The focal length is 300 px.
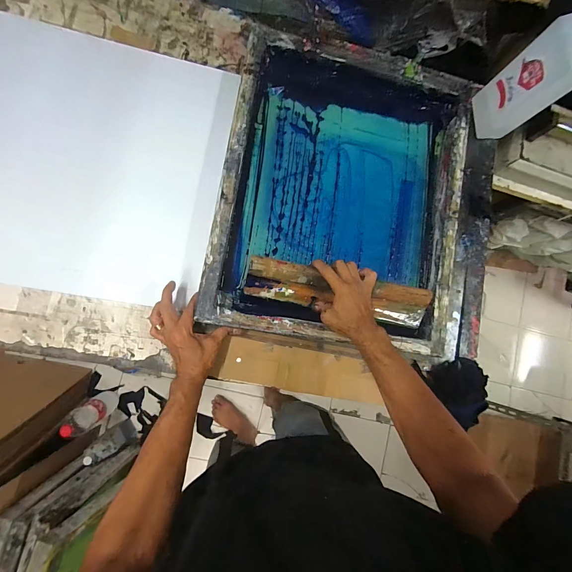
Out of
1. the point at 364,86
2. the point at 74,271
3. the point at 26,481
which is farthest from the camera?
the point at 26,481

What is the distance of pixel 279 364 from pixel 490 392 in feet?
4.806

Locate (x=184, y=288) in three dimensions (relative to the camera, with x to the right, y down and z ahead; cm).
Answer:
(-18.1, 0.4, 53.5)

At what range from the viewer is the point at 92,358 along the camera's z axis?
508 mm

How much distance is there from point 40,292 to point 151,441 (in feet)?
1.067

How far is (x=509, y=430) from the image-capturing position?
4.381ft

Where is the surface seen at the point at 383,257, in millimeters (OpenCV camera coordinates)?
(194, -57, 592)

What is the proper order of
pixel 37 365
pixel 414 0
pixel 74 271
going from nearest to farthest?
pixel 74 271 → pixel 414 0 → pixel 37 365

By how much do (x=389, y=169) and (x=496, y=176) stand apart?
313mm

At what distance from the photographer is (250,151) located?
56.7 cm

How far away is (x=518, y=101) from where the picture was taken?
54.3cm

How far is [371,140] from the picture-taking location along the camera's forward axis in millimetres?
605

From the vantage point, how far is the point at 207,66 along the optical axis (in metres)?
0.564

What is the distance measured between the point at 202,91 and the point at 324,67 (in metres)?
0.237

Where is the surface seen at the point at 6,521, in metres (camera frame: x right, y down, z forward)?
(-0.693, 0.584, 0.740)

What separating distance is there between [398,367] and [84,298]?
0.526 m

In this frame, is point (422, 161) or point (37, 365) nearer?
point (422, 161)

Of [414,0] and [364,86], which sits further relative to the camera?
[414,0]

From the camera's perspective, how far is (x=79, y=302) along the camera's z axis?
1.679 feet

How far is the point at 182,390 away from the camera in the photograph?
0.455 metres

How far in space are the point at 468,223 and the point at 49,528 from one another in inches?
46.65

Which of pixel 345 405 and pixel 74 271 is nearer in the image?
pixel 74 271

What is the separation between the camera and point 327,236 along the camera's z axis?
1.904 feet
